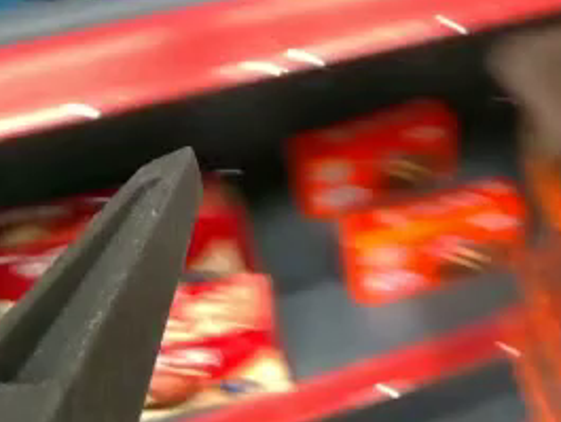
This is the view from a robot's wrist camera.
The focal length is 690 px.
[request] What's the depth of pixel <244, 359> in this frame?
[reply] 0.559 m
[request] please estimate depth for pixel <242, 302>
[reply] 0.549 m
[request] Pixel <155, 147> is further than pixel <458, 340> by how much?
[reply] 0.120 m
[request] Determine the additional camera distance of pixel <413, 213> over pixel <172, 58>.
[reply] 0.240 m
[request] quick q: pixel <545, 5> under 0.2 m from the cam?
[reply] no
[request] Straight-line distance, pixel <242, 302> to pixel <244, 359>?
[reply] 0.047 m
